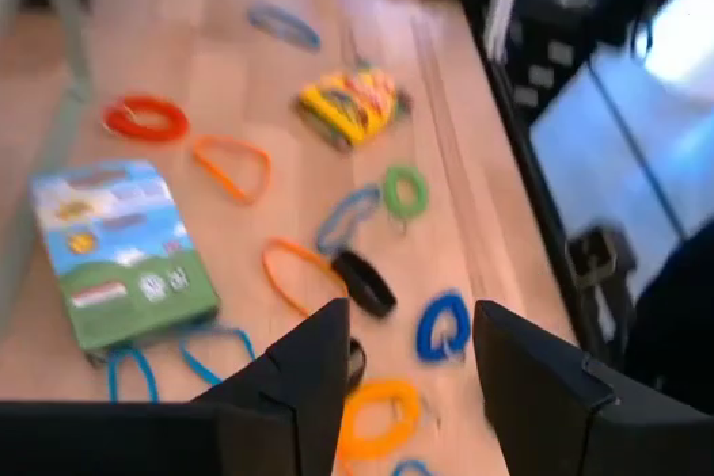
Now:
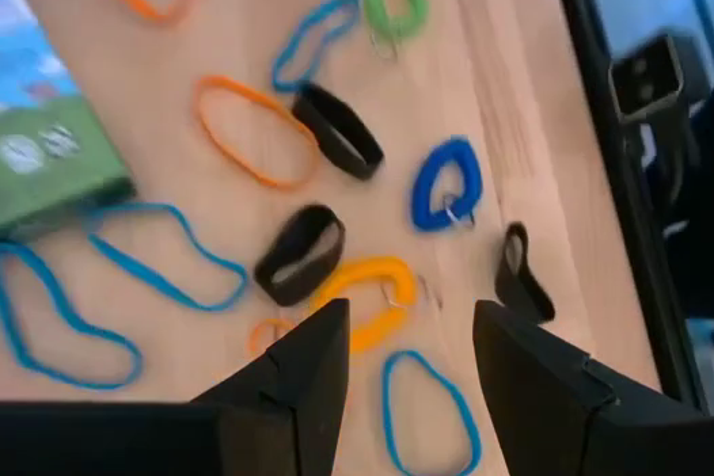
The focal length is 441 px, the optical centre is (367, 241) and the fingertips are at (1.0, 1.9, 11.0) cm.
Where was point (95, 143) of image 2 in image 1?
[200, 281]
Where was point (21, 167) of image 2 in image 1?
[151, 296]
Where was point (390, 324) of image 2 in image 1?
[398, 437]
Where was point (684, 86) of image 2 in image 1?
[617, 260]
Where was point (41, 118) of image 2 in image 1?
[169, 263]
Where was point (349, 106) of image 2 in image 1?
[372, 264]
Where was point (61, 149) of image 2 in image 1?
[178, 285]
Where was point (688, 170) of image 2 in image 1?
[630, 325]
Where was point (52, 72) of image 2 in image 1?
[179, 233]
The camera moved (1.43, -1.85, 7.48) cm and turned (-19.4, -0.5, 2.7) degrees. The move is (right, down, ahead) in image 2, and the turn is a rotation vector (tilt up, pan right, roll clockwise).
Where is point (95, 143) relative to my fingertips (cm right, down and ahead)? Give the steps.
In image 1: (200, 281)
Lens distortion: small
With the camera's turn undone = (200, 281) rotated by (19.4, 0.5, -2.7) degrees = (199, 138)
Shift in x = 199 - 95 = 104 px
Pixels from centre = 199 - 367 = -168 px
Depth = (focal length * move right - pixels from centre * move ahead) / shift = (441 * 1.43 - (-168) * 7.48) / 104 = (630.63 - (-1256.64)) / 104 = 1887.27 / 104 = 18.1 cm
Right of the camera ~ -11.3 cm
Down from the camera ~ -4.1 cm
Offset = (right, down, depth) - fingertips = (-11.3, -4.1, 18.1) - (1.0, 1.9, 11.0) = (-12.3, -6.0, 7.1) cm
Is that point where the fingertips would close? no
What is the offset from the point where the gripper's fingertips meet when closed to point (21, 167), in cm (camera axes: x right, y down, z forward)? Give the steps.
In image 1: (151, 296)
Lens distortion: small
With the camera's turn undone = (151, 296) rotated by (19.4, 0.5, -2.7) degrees = (153, 155)
Shift in x = 153 - 21 = 132 px
Pixels from centre = 153 - 367 = -214 px
Depth = (focal length * move right - pixels from centre * move ahead) / shift = (441 * 1.43 - (-214) * 7.48) / 132 = (630.63 - (-1600.72)) / 132 = 2231.35 / 132 = 16.9 cm
Right of the camera ~ -13.5 cm
Down from the camera ~ -2.9 cm
Offset = (right, down, depth) - fingertips = (-13.5, -2.9, 16.9) - (1.0, 1.9, 11.0) = (-14.5, -4.8, 5.9) cm
Is that point where the fingertips would close? no
